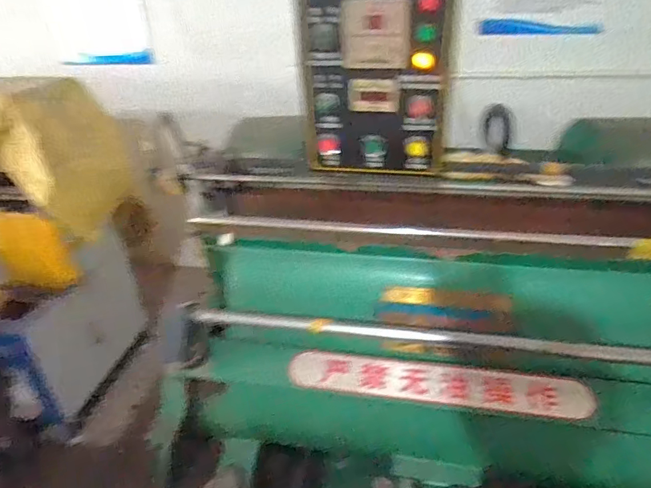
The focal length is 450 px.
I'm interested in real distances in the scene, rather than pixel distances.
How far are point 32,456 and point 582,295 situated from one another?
191.6cm

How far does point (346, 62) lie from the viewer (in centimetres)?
56.7

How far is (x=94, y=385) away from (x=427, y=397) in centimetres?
156.4

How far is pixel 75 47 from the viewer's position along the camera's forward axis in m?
2.37

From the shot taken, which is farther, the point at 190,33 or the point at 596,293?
the point at 190,33

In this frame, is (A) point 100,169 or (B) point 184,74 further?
(B) point 184,74

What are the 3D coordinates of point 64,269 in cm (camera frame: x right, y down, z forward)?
(-94.9, 9.2, 163.1)

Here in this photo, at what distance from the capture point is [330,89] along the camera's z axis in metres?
0.59

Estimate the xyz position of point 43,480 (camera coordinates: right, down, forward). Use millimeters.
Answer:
(-1070, 900, 1704)

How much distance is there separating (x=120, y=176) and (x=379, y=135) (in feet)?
5.21

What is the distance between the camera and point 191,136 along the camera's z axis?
8.231 feet

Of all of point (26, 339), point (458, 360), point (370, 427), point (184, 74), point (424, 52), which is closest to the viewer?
point (424, 52)

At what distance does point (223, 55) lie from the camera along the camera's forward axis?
225.4 cm

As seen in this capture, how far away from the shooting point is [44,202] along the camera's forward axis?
4.733 ft

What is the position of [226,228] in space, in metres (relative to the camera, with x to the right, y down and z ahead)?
(-0.180, -0.028, 0.817)

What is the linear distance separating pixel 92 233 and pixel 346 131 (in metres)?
1.40

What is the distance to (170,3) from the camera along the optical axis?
7.026 ft

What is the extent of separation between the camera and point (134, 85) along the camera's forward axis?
242.0 centimetres

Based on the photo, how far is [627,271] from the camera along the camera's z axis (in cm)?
74.4

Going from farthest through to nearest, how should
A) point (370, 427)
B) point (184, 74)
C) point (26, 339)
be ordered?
point (184, 74)
point (26, 339)
point (370, 427)

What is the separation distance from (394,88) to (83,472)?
6.480 feet

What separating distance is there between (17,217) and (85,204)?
0.27 m

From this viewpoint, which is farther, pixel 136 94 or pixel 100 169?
pixel 136 94
